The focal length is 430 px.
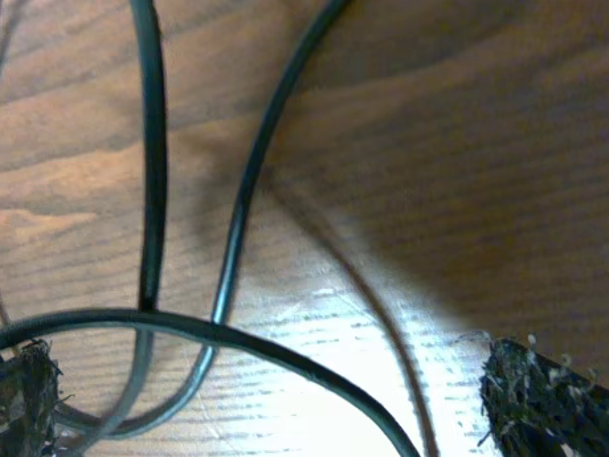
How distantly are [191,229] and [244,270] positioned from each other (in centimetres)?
2.2

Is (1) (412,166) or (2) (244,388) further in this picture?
(2) (244,388)

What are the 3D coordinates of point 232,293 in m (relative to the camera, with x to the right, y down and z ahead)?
(-0.023, 0.020, 0.133)

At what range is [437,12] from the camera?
0.353 ft

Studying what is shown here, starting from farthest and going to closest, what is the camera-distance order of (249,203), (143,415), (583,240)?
(143,415) → (249,203) → (583,240)

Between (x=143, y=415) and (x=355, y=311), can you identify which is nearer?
(x=355, y=311)

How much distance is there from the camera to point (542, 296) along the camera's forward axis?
0.108 metres

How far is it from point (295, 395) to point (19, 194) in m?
0.128

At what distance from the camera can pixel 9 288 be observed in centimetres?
16.3

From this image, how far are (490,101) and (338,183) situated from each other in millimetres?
41

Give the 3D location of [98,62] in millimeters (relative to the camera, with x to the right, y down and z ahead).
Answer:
(-69, -56, 138)

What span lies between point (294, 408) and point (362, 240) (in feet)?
0.184

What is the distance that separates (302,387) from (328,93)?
8.5cm

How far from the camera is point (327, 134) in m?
0.118

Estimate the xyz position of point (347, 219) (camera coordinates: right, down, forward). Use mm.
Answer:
(11, -3, 120)

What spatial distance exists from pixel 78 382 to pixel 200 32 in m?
0.134

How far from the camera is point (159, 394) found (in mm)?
146

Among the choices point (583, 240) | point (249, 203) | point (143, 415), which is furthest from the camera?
point (143, 415)

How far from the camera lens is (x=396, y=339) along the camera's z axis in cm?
12.0

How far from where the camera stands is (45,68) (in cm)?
14.5

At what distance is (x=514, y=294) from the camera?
11.0cm

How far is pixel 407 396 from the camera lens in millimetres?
121

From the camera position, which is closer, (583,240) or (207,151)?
(583,240)
